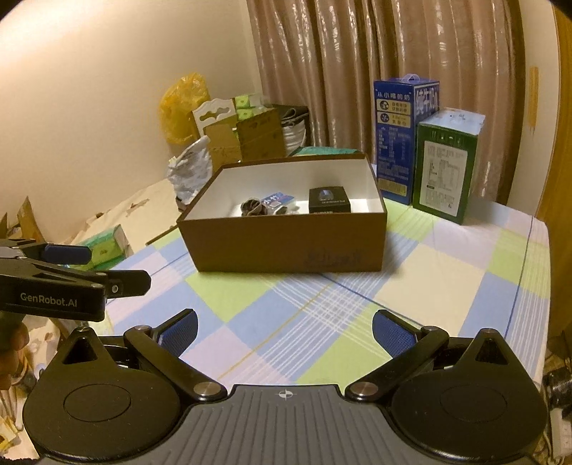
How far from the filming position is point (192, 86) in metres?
1.441

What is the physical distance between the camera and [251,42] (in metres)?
1.648

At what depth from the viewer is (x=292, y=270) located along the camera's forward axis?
45.7cm

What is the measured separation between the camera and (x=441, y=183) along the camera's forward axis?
475 mm

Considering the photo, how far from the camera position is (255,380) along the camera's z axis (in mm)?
312

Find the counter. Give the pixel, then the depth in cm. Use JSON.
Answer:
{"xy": [465, 265], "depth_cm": 40.3}

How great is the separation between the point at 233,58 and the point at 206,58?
0.773 ft

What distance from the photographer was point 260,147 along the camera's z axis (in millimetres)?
1426

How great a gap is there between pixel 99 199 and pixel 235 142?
1025 millimetres

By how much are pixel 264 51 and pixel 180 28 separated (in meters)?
0.674

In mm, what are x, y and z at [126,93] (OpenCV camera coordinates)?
(-1017, -978, 1270)

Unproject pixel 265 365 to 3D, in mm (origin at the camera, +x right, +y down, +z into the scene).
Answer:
(-27, 155, 330)

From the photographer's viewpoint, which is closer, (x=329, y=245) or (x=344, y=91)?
(x=329, y=245)

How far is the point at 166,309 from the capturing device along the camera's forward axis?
427 millimetres

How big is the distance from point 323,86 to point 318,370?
5.649ft

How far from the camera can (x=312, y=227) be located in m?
0.392

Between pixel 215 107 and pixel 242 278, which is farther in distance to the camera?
pixel 215 107

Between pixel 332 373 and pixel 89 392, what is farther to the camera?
pixel 332 373
